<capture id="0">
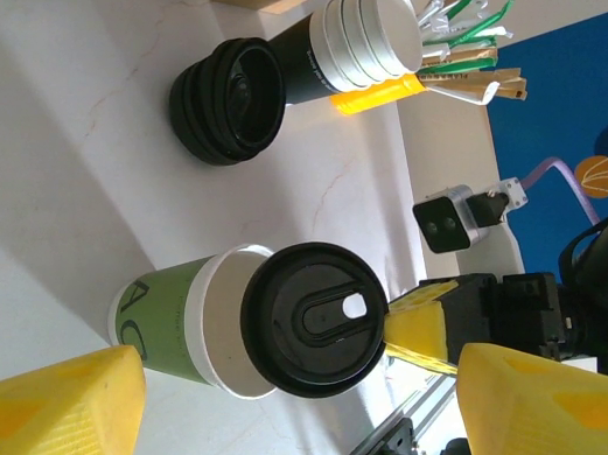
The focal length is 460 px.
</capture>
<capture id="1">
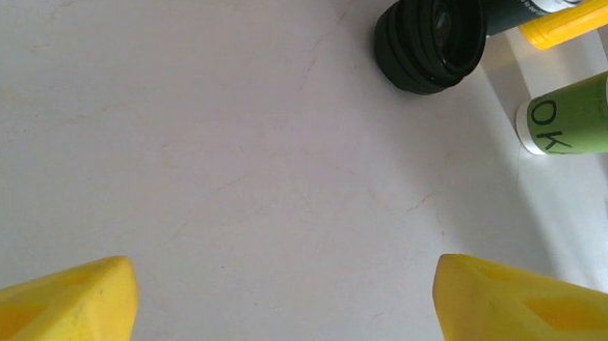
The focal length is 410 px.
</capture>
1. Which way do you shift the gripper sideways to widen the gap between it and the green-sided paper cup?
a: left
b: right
a: left
